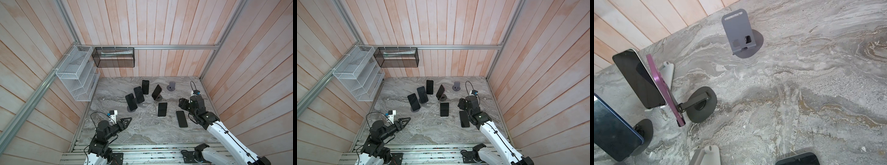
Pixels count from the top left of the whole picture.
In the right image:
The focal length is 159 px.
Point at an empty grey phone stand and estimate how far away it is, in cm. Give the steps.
Pixel: (739, 31)
Endpoints: (726, 35), (751, 26)
Size in the image = sqrt((751 - 726)**2 + (35 - 26)**2) = 27 px
Real size ~ 5.7 cm
Distance from the camera = focal length * real size / size in the image = 159 * 5.7 / 27 = 33.6 cm
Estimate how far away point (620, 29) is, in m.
0.521
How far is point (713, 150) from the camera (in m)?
0.314
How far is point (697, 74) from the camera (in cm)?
43.4
